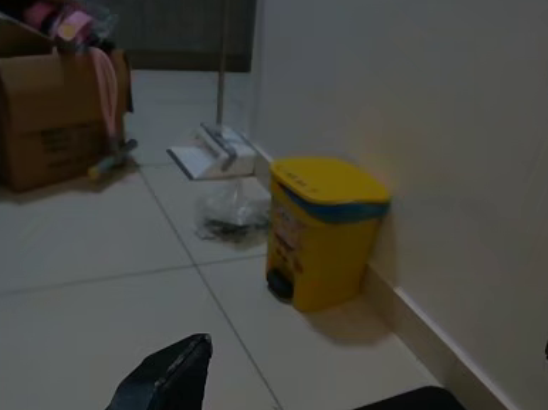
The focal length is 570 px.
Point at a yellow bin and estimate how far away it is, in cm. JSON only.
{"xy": [324, 223], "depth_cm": 99.7}
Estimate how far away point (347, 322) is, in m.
1.10
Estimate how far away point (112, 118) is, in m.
1.31
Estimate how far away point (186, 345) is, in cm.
10.0
